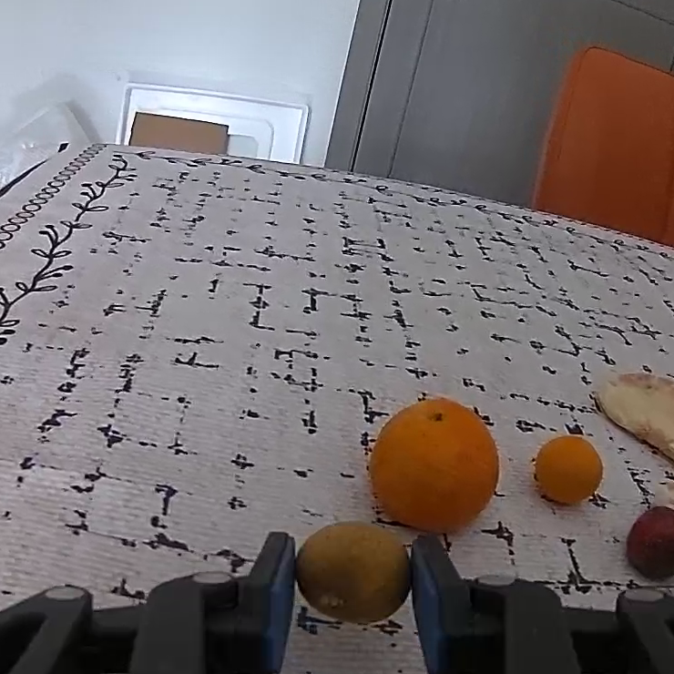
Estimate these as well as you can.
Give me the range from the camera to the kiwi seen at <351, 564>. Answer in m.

0.131

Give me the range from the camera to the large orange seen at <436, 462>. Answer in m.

0.202

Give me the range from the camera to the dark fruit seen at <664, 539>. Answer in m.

0.212

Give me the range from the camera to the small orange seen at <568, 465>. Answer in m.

0.232

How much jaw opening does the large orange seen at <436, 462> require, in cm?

4.0

